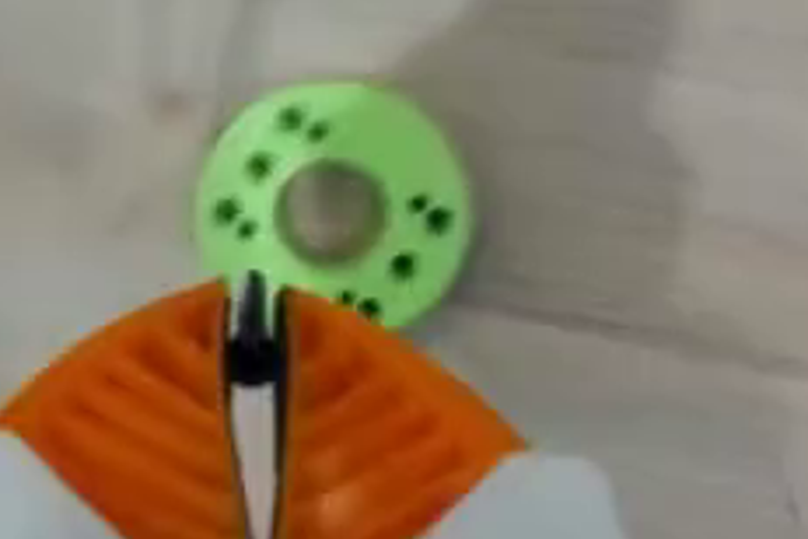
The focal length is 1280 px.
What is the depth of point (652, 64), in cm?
41.9
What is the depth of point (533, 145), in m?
0.428
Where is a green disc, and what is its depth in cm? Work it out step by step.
Position in the image: (330, 194)
Endpoints: (209, 155), (472, 231)
Size in the image = sqrt((472 - 209)**2 + (231 - 155)**2) = 274 px
Real size ~ 8.9 cm
Distance from the camera = focal length * real size / size in the image = 1280 * 8.9 / 274 = 41.6 cm
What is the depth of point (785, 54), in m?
0.414
